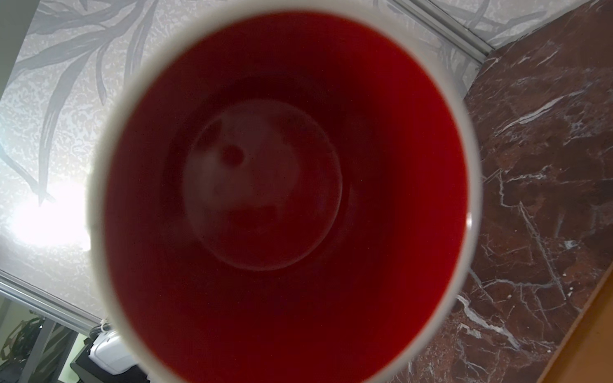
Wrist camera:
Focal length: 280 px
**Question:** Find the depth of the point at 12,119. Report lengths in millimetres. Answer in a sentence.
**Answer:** The depth is 619 millimeters.

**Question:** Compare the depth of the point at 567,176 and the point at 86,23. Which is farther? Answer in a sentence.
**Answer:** The point at 86,23 is further.

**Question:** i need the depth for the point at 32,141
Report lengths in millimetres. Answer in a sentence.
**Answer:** Its depth is about 628 millimeters.

